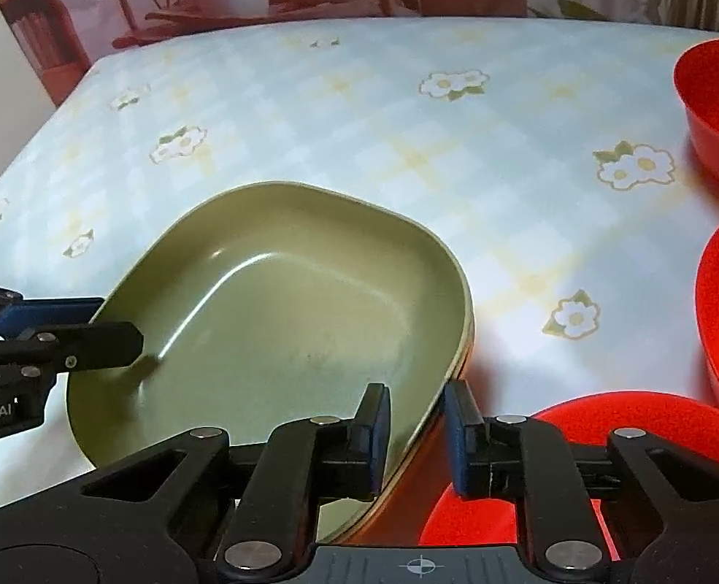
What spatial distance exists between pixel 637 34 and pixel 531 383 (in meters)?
0.30

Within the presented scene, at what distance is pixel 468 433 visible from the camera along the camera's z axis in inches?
3.90

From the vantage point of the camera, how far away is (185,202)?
0.34m

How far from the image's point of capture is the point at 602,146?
0.28 m

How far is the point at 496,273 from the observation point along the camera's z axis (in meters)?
0.24

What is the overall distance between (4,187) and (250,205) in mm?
377

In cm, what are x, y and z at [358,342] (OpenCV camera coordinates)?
(0.0, 1.7, 18.8)

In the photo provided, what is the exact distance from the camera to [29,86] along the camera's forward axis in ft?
3.05

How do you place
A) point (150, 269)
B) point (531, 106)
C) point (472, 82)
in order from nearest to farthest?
point (150, 269), point (531, 106), point (472, 82)

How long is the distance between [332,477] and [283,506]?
25 millimetres

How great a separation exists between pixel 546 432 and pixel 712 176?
0.24 m

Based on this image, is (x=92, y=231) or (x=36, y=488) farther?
(x=92, y=231)

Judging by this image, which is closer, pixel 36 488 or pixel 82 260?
pixel 36 488

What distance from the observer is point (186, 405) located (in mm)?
195

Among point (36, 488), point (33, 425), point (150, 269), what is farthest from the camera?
point (36, 488)

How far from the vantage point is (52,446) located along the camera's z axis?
0.823 feet

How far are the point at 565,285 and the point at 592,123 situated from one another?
121 mm

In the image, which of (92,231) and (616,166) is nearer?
(616,166)

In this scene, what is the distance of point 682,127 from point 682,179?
0.05 meters

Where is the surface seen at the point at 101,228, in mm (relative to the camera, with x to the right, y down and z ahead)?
(-179, -41, 346)

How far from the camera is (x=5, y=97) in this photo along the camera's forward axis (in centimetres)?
89.8

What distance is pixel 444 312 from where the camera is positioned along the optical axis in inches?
6.76

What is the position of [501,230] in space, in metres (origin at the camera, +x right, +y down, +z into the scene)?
(0.069, -0.030, 0.260)
